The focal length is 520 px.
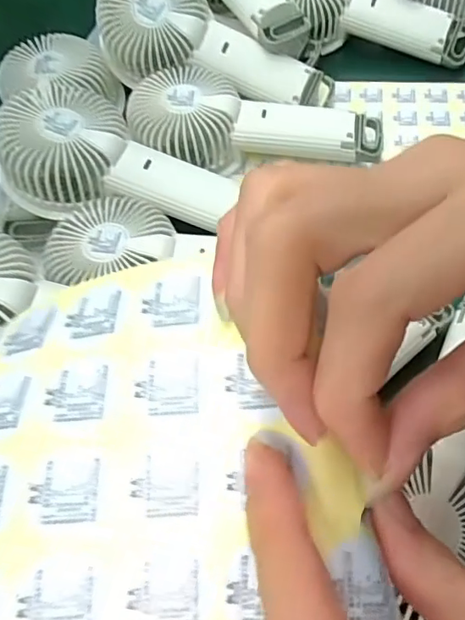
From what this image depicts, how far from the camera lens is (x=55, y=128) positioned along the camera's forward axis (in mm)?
340

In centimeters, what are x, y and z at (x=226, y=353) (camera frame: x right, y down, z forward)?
(-0.1, 1.2, 14.9)

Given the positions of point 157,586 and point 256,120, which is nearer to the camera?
point 157,586

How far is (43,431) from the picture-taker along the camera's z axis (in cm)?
14.8

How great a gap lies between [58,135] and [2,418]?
0.770 feet

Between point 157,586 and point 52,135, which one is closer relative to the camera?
point 157,586

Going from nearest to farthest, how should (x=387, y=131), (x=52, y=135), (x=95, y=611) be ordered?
1. (x=95, y=611)
2. (x=52, y=135)
3. (x=387, y=131)

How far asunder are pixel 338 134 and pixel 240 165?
7.5 centimetres

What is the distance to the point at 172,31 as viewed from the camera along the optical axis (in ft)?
1.252

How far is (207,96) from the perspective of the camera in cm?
36.9

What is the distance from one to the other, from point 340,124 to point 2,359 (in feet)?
0.923

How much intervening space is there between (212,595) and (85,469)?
4.6 cm

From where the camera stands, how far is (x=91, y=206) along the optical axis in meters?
0.351

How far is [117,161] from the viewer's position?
1.123 ft

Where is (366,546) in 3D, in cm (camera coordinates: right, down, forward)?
(3.3, 5.9, 12.3)

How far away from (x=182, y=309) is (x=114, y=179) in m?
0.213

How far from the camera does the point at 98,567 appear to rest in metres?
0.134

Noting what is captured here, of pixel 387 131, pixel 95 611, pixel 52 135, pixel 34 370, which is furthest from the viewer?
pixel 387 131

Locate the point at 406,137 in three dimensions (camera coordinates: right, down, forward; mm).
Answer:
(132, -131, 381)

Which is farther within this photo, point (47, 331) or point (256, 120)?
point (256, 120)

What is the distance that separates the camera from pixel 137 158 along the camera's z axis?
34.7 cm

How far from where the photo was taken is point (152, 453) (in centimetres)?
14.2

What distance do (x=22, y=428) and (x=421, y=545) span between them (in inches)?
4.46
